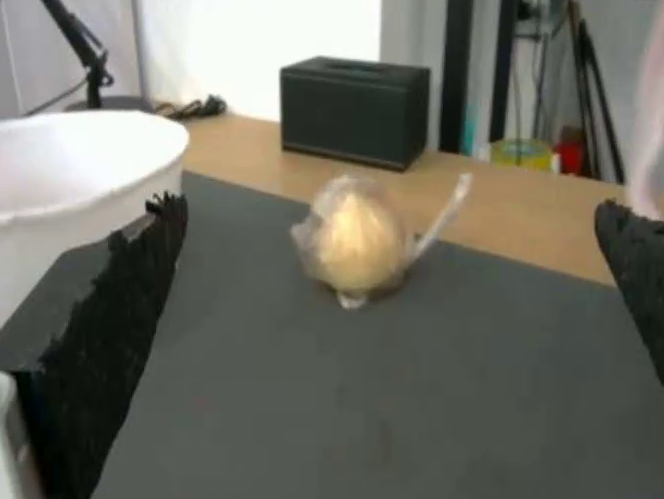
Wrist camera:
Q: Between the spot at pixel (519, 253) and the spot at pixel (603, 139), what's closest to the camera? Tell me briefly.
A: Should be the spot at pixel (519, 253).
Q: Between the black box seen at (355, 112) and the spot at pixel (651, 94), what's closest to the camera? Tell me briefly.
A: Should be the spot at pixel (651, 94).
Q: Between the spot at pixel (593, 391) and the spot at pixel (203, 340), what's closest to the camera? Tell me briefly.
A: Should be the spot at pixel (593, 391).
Q: Between the spot at pixel (432, 189) and the spot at pixel (356, 349), what's closest to the camera? Tell me briefly.
A: Should be the spot at pixel (356, 349).
Q: Say the depth of the dark mat seen at (387, 394). Measure in cm. Round it. Tell me briefly.
A: Estimated at 34 cm.
Q: Can you measure the spot at pixel (203, 340) to the dark mat seen at (387, 394) in cm? Round it. Tell me briefly.
A: Somewhere around 15 cm.
Q: how far is it the spot at pixel (651, 94) to the black box seen at (355, 112)
Measure in cm. Round it. Tell me briefly.
A: It's about 47 cm.
